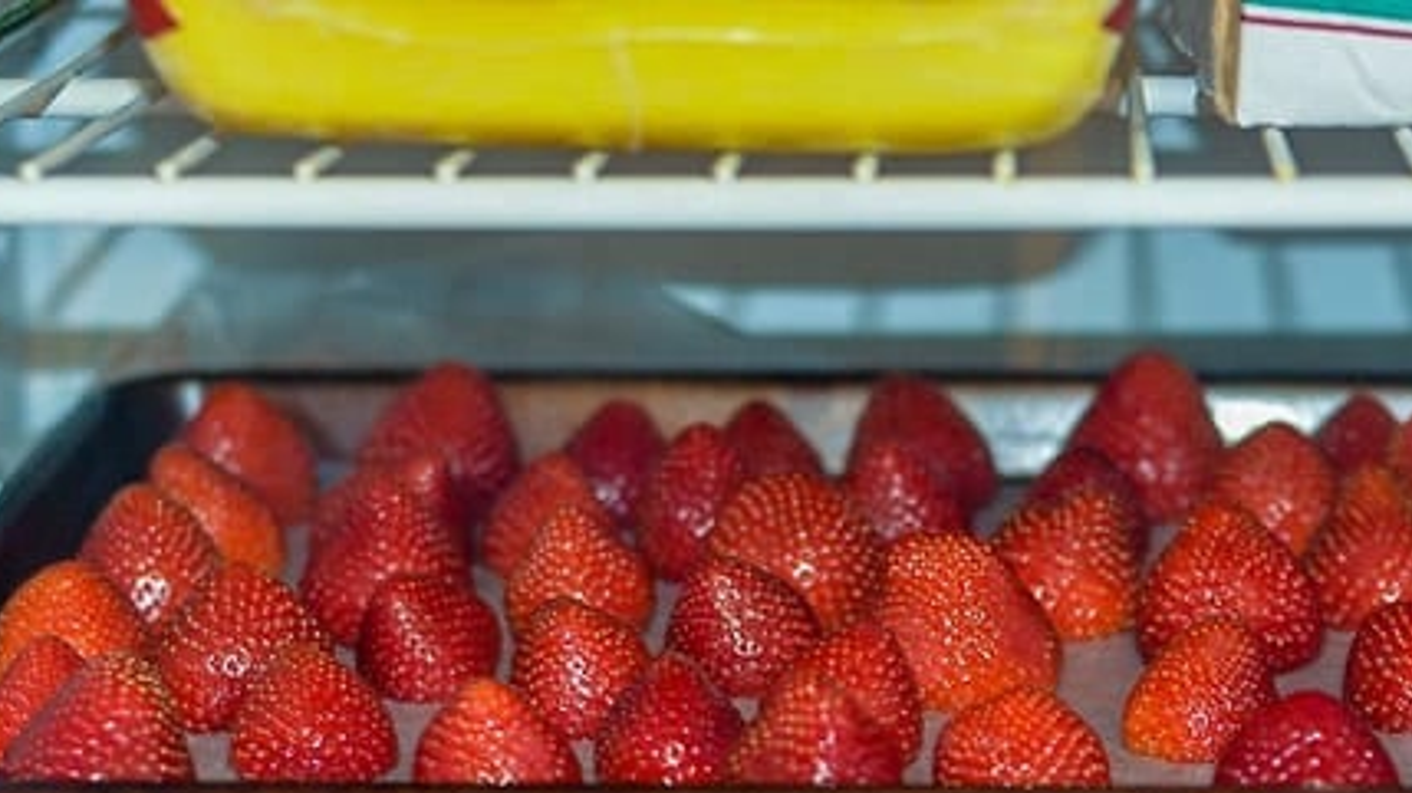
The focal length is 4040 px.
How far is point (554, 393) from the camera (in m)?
0.969
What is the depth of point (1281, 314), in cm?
102.9
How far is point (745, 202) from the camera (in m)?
0.739
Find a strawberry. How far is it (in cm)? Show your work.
Location: (103, 728)
Edge pixels: (4, 748), (176, 712)
Apparent span = √((176 − 4)² + (748 − 712)²) = 176 px
True span ≈ 3.4 cm
Distance = focal length × true span / apparent span = 4040 × 3.4 / 176 = 78.0 cm
